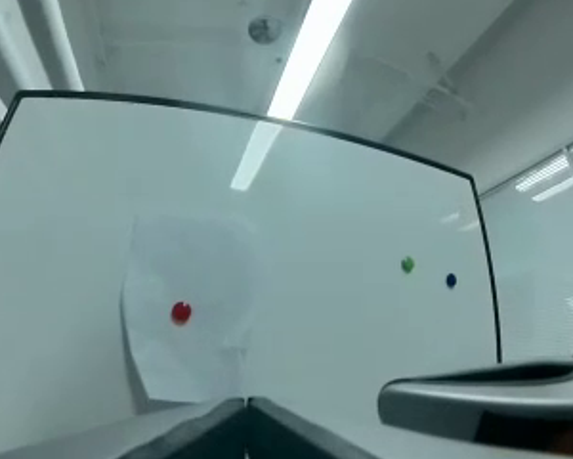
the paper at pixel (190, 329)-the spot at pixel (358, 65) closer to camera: paper at pixel (190, 329)
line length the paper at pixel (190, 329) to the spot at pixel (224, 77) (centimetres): 201.1
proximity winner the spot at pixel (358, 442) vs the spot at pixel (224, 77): spot at pixel (358, 442)
